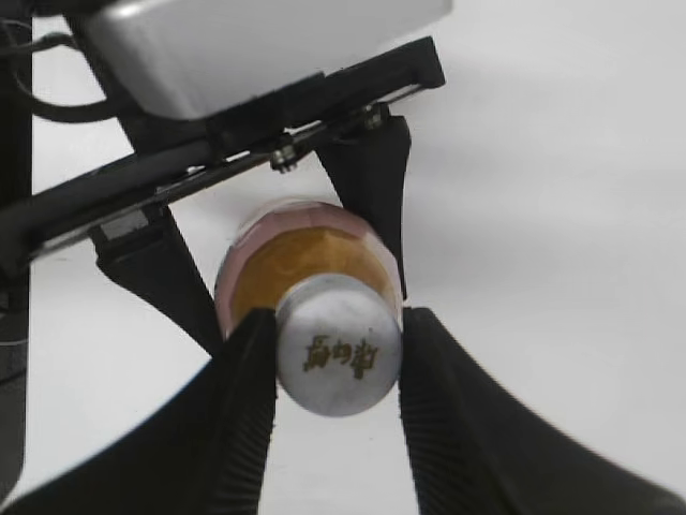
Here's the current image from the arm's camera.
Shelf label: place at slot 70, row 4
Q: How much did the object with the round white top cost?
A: I can't tell its price from the photo.
Q: What's the range from the camera to the spot at pixel (24,465)? Measure in mm.
A: 315 millimetres
Q: From the camera, how far is the white cap @ (338,354)? Measure in mm.
A: 111 millimetres
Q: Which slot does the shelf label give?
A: The label gives slot 70.
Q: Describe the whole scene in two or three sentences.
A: A round white cap with dark brown markings sits between two dark gripper fingers, in front of an amber-coloured body with a pale pinkish edge. Another gripper with black fingers and a pale grey housing reaches in from the upper left. The background is mostly a plain, pale surface.
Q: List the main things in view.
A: white-capped amber object, two black-fingered grippers, dark cables, pale surface
Q: Kindly provide the distance between the white cap @ (338,354) and the spot at pixel (549,27). Measure in mm.
A: 313 millimetres
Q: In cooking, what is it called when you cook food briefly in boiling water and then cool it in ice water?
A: Blanching
